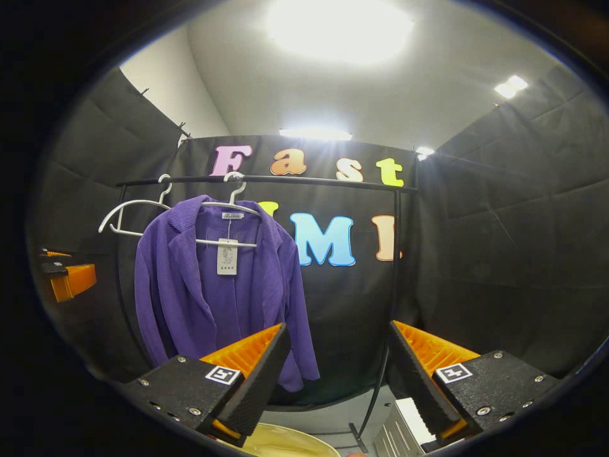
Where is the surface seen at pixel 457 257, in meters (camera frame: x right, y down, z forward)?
(0.746, 0.163, 0.794)

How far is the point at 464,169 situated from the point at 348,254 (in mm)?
826

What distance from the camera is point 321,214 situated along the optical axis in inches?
45.11

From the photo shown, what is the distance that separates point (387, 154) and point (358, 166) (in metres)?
0.29

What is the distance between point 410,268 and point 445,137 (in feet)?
8.40

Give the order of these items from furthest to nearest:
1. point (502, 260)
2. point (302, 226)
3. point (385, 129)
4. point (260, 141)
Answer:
point (385, 129) → point (260, 141) → point (302, 226) → point (502, 260)

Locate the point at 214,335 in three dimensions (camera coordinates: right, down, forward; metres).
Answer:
(-0.223, 0.275, 0.383)

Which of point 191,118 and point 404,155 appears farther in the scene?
point 191,118

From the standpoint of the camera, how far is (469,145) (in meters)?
0.70

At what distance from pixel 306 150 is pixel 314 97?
1.28m

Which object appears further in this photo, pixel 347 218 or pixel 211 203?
pixel 347 218

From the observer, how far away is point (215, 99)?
1836 millimetres

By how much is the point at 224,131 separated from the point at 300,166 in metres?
1.96

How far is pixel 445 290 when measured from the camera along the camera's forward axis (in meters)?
0.83

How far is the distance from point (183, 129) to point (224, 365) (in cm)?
178.3

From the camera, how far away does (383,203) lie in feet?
3.88

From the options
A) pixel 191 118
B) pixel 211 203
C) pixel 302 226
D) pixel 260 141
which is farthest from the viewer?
pixel 191 118

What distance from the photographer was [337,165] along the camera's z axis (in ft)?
4.12

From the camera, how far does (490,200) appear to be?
60.1cm

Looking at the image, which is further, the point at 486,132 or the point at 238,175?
the point at 486,132

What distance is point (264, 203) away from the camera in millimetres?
1179

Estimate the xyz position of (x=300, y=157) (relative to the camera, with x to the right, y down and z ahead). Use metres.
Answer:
(-0.041, -0.530, 1.271)

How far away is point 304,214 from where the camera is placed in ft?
3.71
